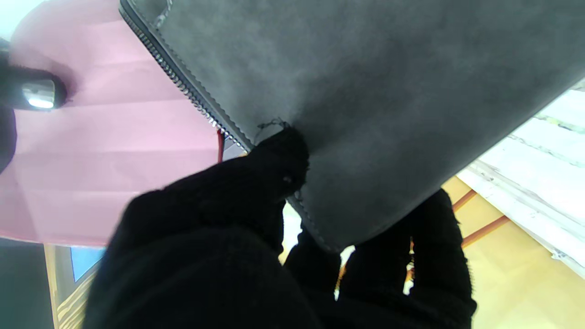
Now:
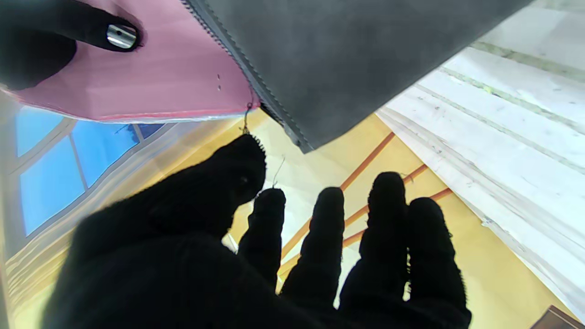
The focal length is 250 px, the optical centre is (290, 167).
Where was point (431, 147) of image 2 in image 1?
[480, 174]
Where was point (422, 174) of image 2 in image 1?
[472, 200]
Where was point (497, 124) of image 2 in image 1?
[567, 158]
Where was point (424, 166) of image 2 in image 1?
[472, 192]
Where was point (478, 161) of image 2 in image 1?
[543, 193]
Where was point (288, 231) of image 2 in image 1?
hidden
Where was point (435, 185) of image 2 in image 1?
[489, 212]
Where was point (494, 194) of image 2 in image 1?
[566, 228]
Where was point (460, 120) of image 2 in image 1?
[517, 150]
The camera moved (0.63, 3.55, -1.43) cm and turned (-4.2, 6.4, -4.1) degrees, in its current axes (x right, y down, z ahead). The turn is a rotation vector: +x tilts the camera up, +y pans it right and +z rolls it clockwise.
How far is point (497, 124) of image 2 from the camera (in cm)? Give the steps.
In image 1: (567, 158)
Lens distortion: too large to triangulate
Depth by eye ≈ 25.4 cm
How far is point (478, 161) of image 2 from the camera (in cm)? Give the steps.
In image 1: (543, 193)
Lens distortion: small
Corrected for the turn = (543, 193) rotated by (4.2, -6.4, 4.1) degrees = (489, 188)
Shift in y = 188 - 161 = 27 px
Pixels from centre = 188 - 167 = 21 px
Depth = (focal length · move down - pixels from centre · move ahead) / shift = (250 · 3.55 - 21 · (-1.43)) / 27 = (887.5 - (-30.03)) / 27 = 917.53 / 27 = 34.0 cm
